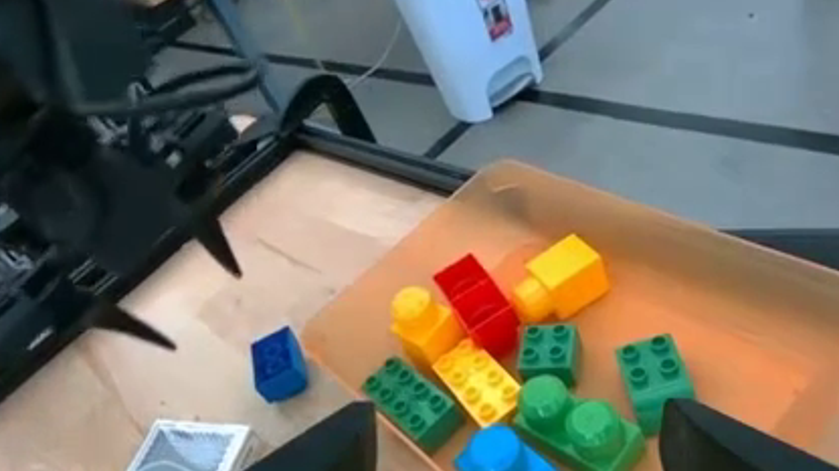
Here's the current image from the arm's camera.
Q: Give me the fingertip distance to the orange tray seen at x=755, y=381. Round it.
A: roughly 28 cm
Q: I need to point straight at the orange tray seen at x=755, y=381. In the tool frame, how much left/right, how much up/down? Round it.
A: 15 cm to the right; 10 cm down
